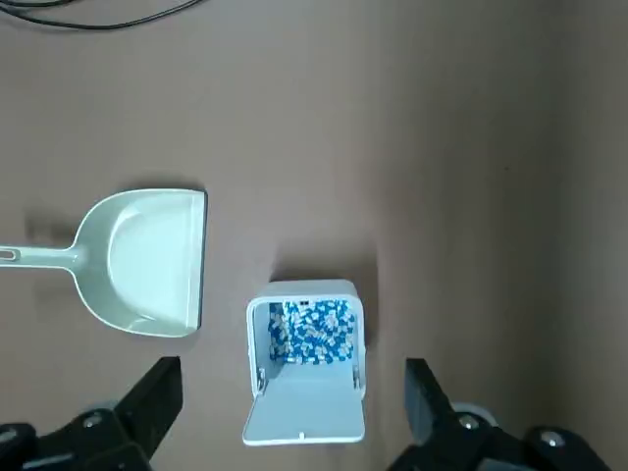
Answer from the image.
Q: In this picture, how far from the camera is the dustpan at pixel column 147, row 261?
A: 24.0 inches.
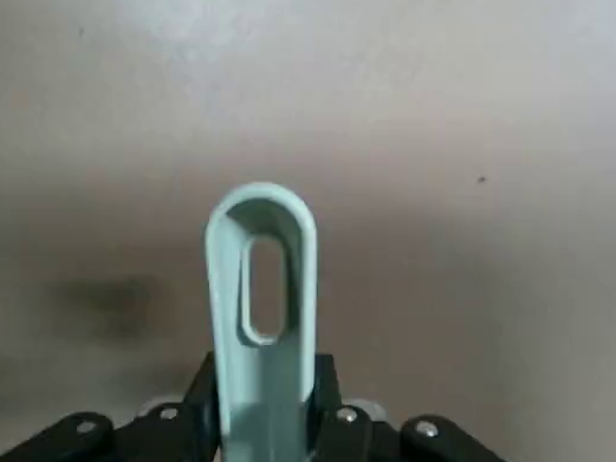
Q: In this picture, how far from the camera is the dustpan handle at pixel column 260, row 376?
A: 5.6 inches.
